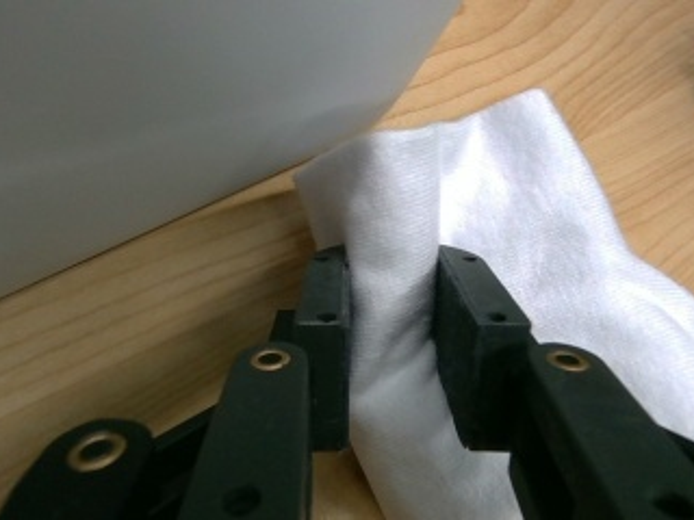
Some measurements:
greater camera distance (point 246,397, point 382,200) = point 382,200
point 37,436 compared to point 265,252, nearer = point 37,436
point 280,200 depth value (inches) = 6.6
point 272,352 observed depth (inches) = 2.8
